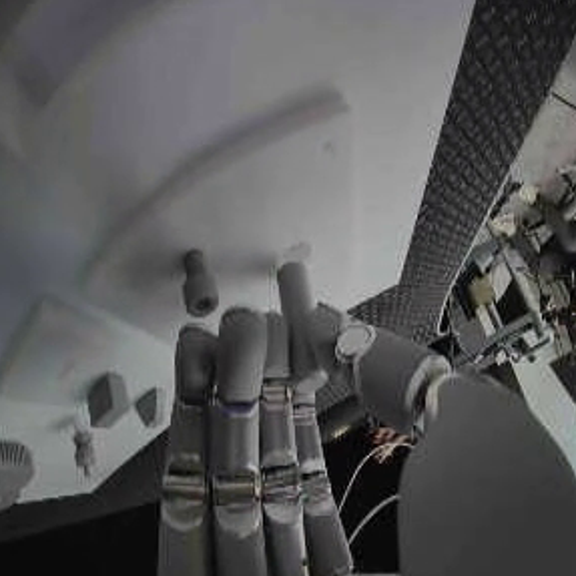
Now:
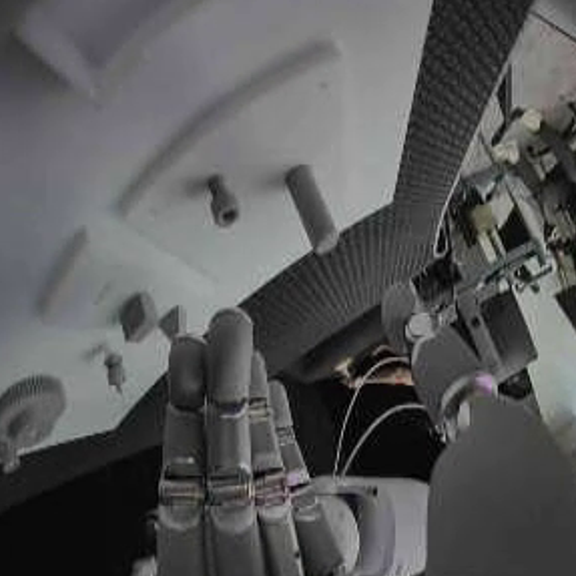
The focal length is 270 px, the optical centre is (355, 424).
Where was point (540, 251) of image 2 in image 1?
[538, 323]
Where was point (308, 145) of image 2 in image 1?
[307, 218]
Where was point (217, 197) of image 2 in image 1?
[193, 280]
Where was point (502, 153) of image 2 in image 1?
[500, 226]
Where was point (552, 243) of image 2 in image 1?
[548, 314]
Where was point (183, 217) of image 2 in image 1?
[153, 299]
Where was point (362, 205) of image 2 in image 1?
[366, 287]
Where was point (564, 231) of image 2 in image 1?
[559, 301]
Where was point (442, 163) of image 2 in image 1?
[453, 243]
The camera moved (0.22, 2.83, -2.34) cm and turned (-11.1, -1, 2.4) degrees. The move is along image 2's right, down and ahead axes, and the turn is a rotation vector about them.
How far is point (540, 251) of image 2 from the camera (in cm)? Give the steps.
Same point in image 1: (538, 323)
Lens distortion: too large to triangulate
Depth by eye ~ 96.7 cm
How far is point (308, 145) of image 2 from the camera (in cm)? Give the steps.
Same point in image 1: (307, 218)
Lens distortion: too large to triangulate
Depth by eye ~ 12.1 cm
